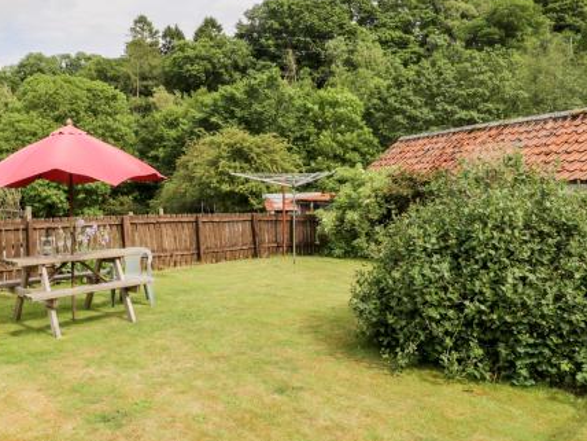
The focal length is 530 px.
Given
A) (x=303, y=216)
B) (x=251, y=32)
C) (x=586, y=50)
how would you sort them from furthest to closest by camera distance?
1. (x=251, y=32)
2. (x=586, y=50)
3. (x=303, y=216)

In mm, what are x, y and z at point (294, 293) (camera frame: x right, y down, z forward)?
(-16, 1264, 9502)

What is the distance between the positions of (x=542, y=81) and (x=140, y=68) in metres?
32.9

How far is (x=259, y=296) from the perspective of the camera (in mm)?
9157

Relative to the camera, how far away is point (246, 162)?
22530 millimetres

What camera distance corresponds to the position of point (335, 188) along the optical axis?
16374 mm

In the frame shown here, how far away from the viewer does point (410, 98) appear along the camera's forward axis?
1130 inches

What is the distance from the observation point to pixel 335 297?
30.1 ft

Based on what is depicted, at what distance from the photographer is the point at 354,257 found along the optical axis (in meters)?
14.9

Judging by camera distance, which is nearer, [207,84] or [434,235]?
[434,235]

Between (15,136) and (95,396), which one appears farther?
(15,136)

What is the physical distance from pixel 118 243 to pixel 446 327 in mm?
8307

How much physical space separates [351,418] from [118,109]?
32731 mm

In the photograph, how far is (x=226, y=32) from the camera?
50.0 meters

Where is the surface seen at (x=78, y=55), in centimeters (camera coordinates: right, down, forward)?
(-2388, -1835, 5552)

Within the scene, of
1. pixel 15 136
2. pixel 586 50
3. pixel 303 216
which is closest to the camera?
pixel 303 216

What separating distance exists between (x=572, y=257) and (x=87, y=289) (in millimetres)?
5516

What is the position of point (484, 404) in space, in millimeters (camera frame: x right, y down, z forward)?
(1581, 1533, 4833)

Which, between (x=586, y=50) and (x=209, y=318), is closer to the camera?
(x=209, y=318)

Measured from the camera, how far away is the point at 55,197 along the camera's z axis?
27.3 meters

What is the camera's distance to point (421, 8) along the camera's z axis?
148 feet

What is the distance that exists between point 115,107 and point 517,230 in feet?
105

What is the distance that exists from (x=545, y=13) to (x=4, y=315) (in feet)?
160
